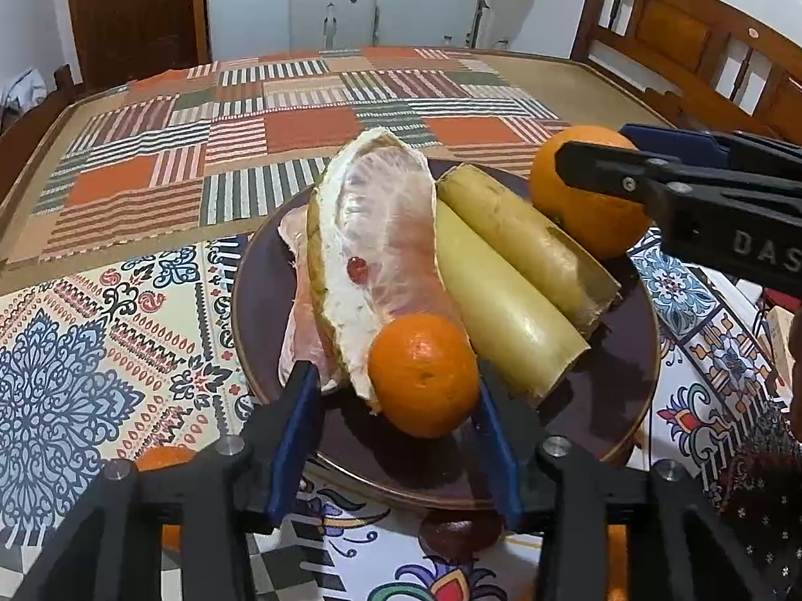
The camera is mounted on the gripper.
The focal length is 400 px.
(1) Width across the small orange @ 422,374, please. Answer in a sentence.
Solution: The real-world width of the small orange @ 422,374 is close to 2.7 centimeters.
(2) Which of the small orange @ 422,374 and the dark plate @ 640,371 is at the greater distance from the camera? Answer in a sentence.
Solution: As for the small orange @ 422,374 and the dark plate @ 640,371, the farther away is the dark plate.
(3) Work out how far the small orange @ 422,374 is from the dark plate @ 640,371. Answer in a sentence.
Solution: The straight-line distance between the small orange @ 422,374 and the dark plate @ 640,371 is 11.2 centimeters.
